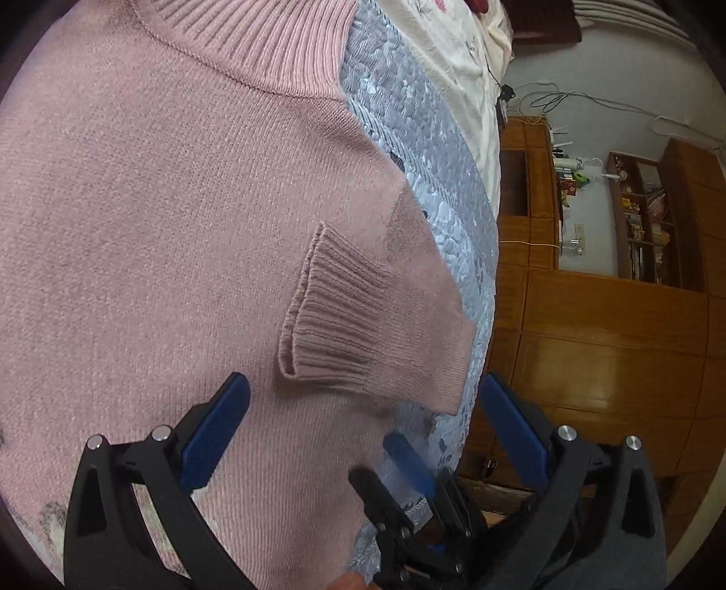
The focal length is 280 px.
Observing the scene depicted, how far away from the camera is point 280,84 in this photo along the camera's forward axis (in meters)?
0.125

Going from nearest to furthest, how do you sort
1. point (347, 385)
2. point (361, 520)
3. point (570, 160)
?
point (347, 385), point (361, 520), point (570, 160)

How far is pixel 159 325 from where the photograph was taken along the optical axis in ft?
0.301

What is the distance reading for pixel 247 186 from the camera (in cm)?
12.2

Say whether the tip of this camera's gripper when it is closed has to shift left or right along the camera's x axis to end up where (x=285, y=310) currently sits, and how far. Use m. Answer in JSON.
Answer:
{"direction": "left", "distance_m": 0.042}

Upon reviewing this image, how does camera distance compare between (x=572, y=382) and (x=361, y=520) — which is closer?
(x=361, y=520)

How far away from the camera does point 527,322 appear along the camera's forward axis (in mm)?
1347

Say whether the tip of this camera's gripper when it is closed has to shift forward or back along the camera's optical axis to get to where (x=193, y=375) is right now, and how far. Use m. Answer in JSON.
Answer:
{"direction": "back", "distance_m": 0.026}

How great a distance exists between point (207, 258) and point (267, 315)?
43 mm

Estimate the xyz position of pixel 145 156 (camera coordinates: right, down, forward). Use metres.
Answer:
(-0.091, -0.059, 0.077)

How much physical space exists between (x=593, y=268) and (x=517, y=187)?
0.905 metres

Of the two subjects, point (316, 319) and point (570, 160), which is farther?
point (570, 160)

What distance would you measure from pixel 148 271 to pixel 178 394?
54mm

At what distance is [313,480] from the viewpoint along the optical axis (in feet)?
0.533

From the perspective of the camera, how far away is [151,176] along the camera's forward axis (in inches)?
3.23

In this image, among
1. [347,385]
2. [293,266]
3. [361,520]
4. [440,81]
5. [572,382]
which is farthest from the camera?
[572,382]

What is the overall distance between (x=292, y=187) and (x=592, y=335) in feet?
5.302

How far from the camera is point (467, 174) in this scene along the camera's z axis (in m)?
0.402

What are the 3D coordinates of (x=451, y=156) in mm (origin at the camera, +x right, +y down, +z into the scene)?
(114, -187, 322)

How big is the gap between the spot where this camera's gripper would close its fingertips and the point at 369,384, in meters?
0.068

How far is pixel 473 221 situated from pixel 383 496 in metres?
0.419

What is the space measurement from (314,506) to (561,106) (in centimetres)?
234.4

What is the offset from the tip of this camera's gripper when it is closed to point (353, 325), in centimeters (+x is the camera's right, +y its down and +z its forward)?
(-0.7, -1.8, 4.9)

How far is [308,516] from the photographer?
0.522 ft

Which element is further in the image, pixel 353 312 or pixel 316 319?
pixel 353 312

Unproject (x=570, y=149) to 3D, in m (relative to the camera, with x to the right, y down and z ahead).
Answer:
(1.677, -1.219, 1.568)

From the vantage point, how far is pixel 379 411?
21.9cm
